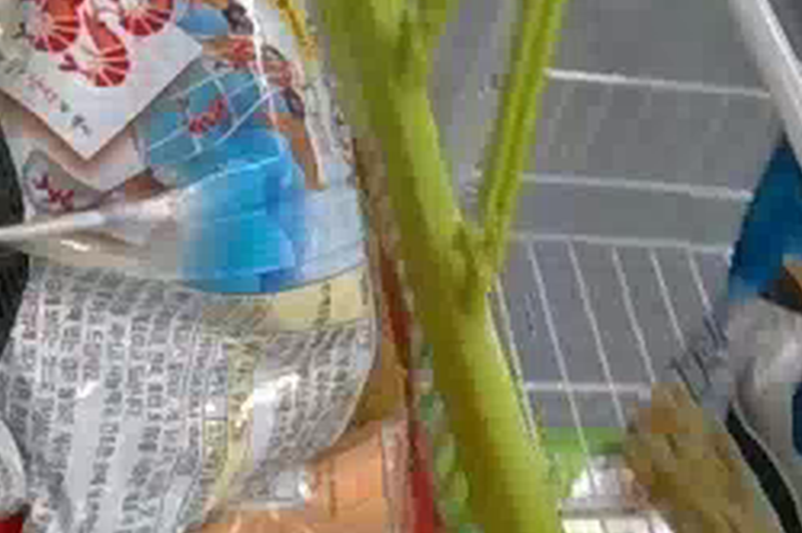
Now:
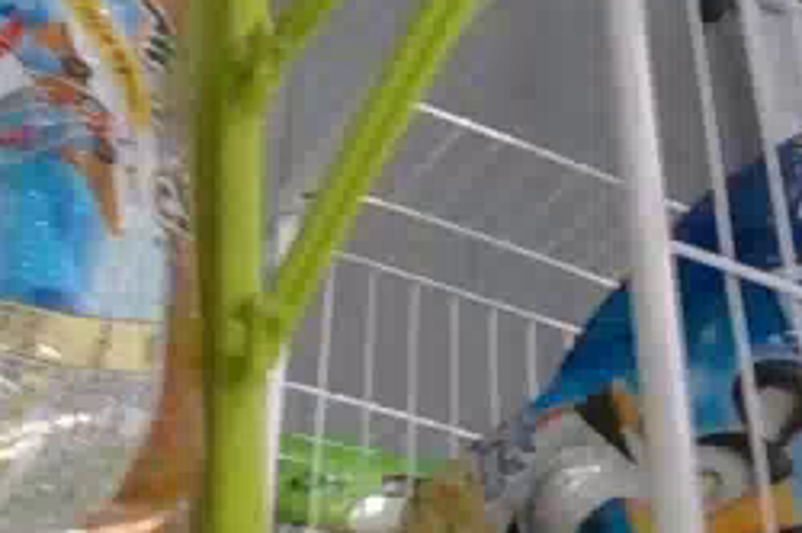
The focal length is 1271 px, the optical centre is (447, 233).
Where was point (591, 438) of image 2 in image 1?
[780, 314]
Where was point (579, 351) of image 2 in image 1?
[741, 255]
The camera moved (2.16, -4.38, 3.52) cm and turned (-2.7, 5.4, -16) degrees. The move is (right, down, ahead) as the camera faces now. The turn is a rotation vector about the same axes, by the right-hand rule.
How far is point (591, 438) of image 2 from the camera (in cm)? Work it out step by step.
Match in image 1: (780, 314)
Lens distortion: small
With the camera's turn undone = (780, 314) rotated by (2.7, -5.4, 16) degrees = (629, 324)
Shift in y = 324 - 438 = -114 px
Pixels from centre = 324 - 233 = 91 px
Depth = (focal length * move down - pixels from centre * move ahead) / shift = (1271 * (-4.38) - 91 * 3.52) / (-114) = (-5566.98 - 320.32) / (-114) = -5887.3 / (-114) = 51.6 cm
